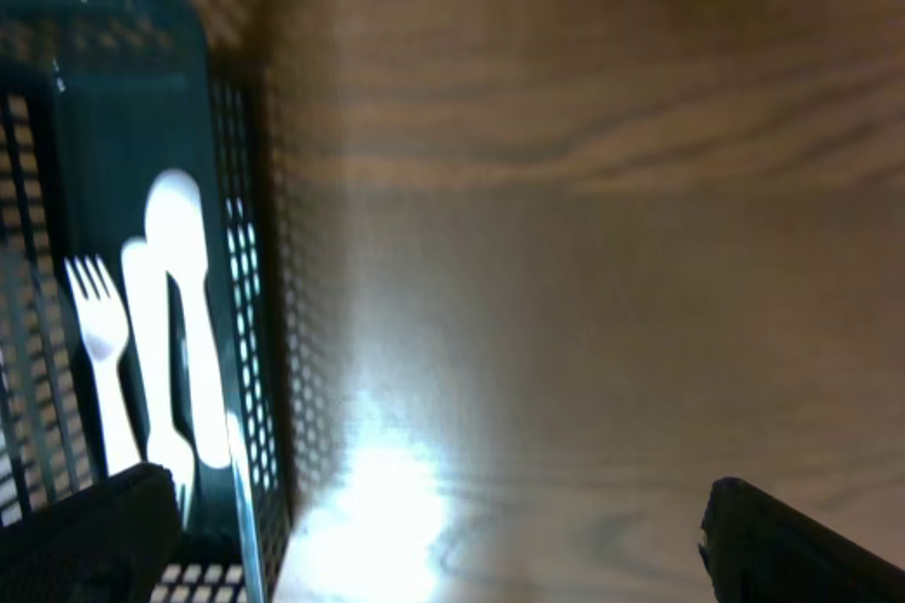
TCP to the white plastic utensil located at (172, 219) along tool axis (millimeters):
201
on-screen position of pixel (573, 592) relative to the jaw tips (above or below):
below
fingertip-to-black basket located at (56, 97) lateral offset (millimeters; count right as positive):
-187
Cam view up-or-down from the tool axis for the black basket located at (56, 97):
up
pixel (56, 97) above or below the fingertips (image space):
above
